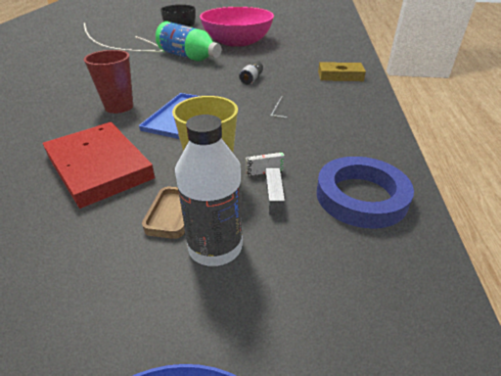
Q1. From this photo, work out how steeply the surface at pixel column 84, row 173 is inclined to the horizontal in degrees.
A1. 0

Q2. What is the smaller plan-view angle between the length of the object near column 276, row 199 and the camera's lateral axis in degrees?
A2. 88

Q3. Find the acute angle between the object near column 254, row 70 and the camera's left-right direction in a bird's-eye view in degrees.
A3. 70

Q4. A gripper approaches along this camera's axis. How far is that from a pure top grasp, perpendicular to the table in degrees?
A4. 51

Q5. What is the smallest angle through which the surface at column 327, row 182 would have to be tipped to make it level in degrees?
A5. 0

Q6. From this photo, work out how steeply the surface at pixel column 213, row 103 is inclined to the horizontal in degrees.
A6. 83

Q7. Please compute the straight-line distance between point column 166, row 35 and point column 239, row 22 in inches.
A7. 10.2

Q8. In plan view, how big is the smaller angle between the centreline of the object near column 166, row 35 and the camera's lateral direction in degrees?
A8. 38

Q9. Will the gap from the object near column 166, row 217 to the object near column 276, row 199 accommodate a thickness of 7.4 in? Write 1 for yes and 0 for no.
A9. 0

